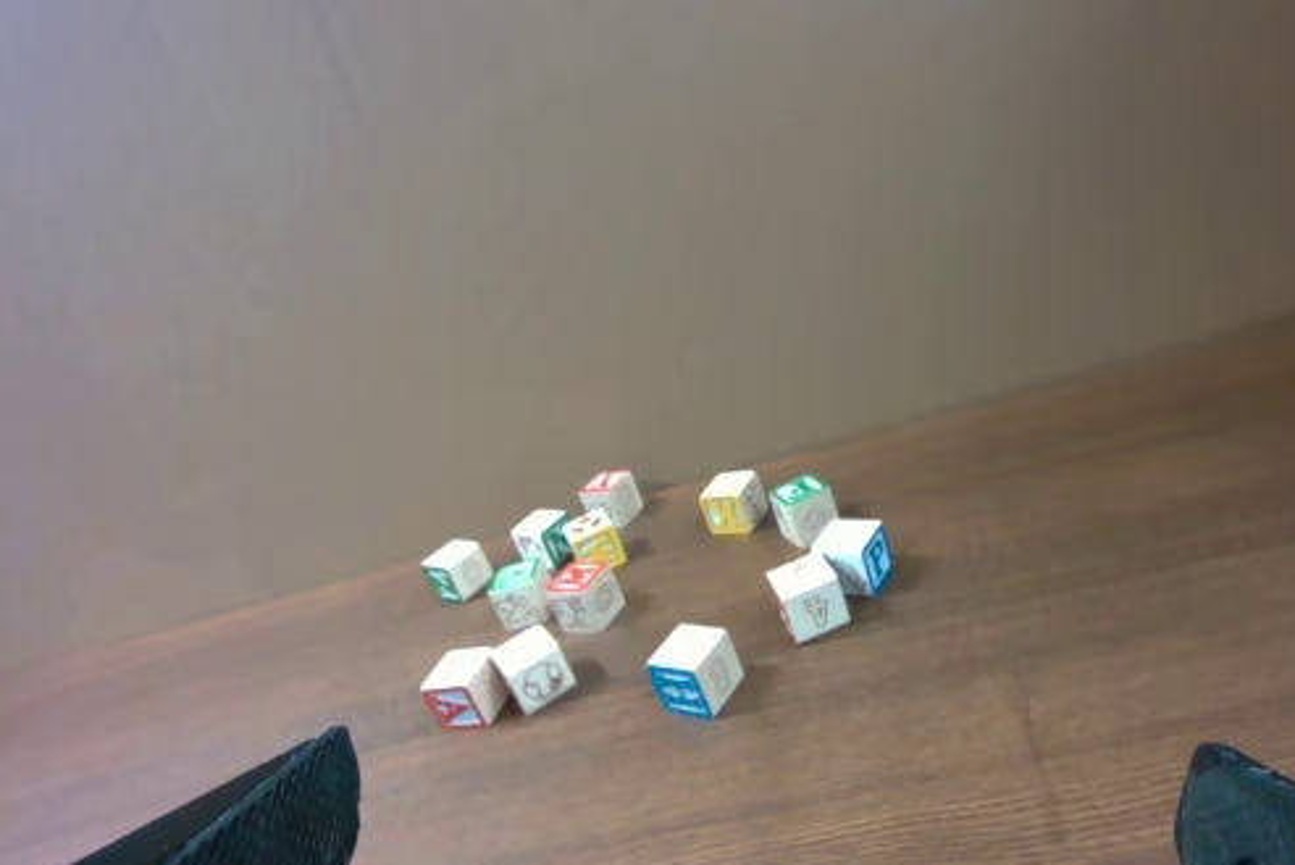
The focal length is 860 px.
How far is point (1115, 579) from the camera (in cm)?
40.0
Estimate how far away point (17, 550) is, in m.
0.662
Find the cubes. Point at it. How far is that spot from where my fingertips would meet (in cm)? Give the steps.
Where the fingertips would meet: at (767, 784), depth ~ 9.5 cm
Cubes: at (694, 669), depth ~ 38.5 cm
Ahead = object depth - fingertip depth = 38.5 - 9.5 = 29.0 cm
Right of the fingertips ~ -3.3 cm
Down from the fingertips ~ 5.5 cm
Distance = sqrt(ahead**2 + right**2 + down**2) = sqrt(29.0**2 + (-3.3)**2 + 5.5**2) = 29.7 cm
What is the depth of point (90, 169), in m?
0.542
